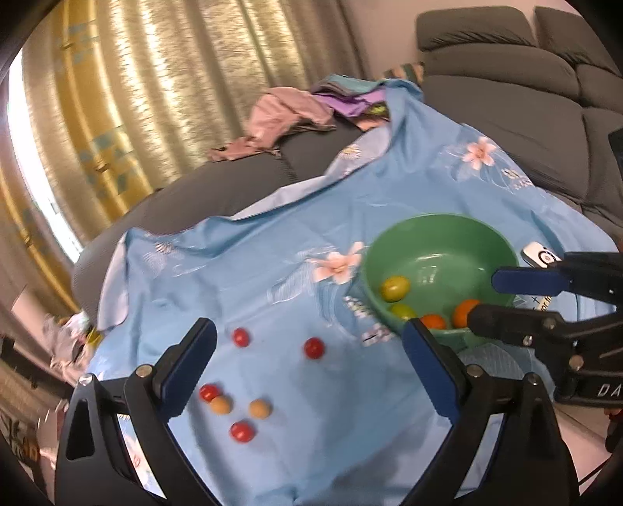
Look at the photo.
[INFO] nearer of pixel (370, 76) and pixel (393, 216): Pixel (393, 216).
[INFO] farther one between pixel (395, 450) and pixel (413, 85): Pixel (413, 85).
[INFO] pixel (227, 78)/pixel (277, 343) farther from lens: Pixel (227, 78).
[INFO] viewer distance to pixel (247, 188): 60.6 cm.
[INFO] pixel (247, 188) distance from pixel (393, 216): 37.9 cm.
